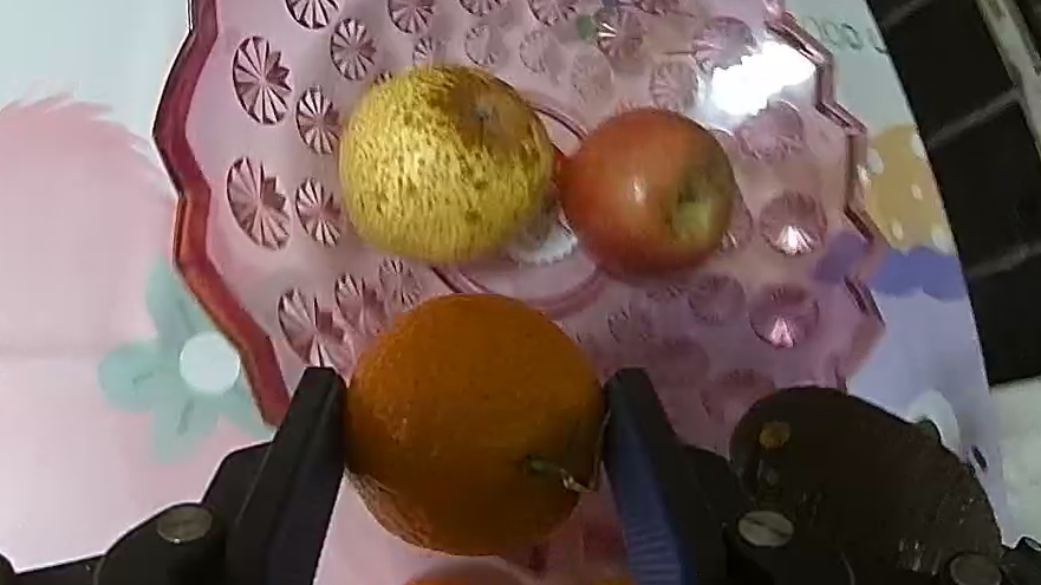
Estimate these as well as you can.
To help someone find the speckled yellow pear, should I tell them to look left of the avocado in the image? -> Yes
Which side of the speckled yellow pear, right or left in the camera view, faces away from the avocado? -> Left
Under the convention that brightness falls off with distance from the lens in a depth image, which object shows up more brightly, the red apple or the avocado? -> The avocado
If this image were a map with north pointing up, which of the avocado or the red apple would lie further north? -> The red apple
